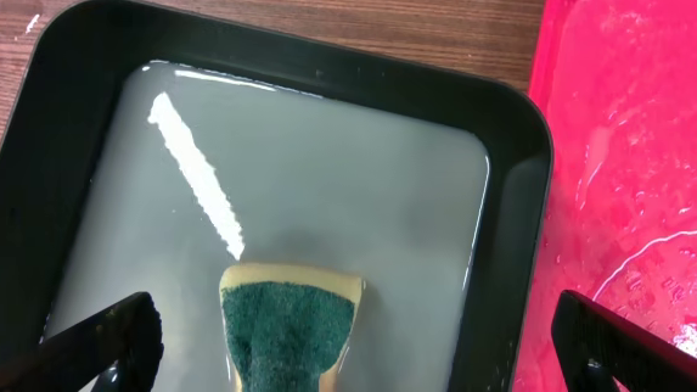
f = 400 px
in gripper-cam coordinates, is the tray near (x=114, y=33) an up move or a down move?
up
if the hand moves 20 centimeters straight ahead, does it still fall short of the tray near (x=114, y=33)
no
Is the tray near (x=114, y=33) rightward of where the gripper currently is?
no
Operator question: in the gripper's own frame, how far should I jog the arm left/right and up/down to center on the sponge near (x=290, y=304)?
left: 2.3 centimeters, down: 3.1 centimeters
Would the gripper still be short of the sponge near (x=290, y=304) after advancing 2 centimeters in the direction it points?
yes
